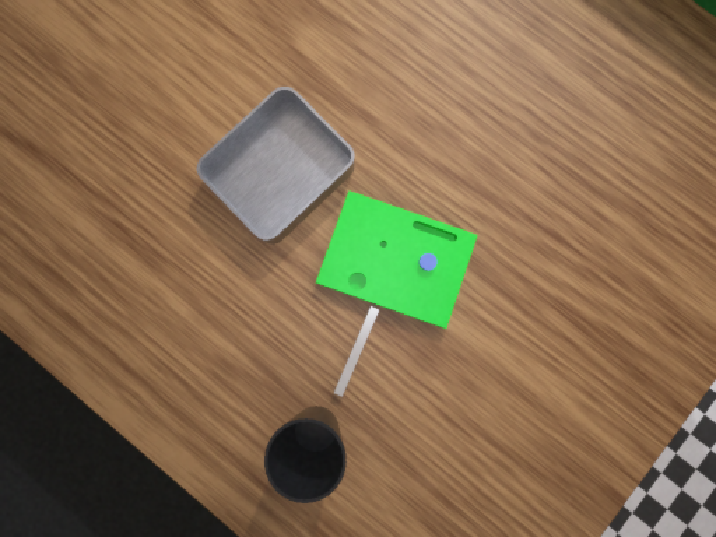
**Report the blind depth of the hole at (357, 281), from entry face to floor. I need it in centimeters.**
1.0

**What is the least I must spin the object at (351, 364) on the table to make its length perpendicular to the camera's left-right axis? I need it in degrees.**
25

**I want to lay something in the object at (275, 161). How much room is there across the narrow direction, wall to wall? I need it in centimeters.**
10.9

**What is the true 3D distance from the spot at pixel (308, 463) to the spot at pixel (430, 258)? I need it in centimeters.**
24.0

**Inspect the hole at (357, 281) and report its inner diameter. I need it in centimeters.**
1.9

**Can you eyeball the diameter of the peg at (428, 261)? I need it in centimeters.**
1.8

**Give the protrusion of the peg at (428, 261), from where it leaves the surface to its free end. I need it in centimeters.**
0.7

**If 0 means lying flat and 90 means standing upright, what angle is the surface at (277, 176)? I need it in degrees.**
0

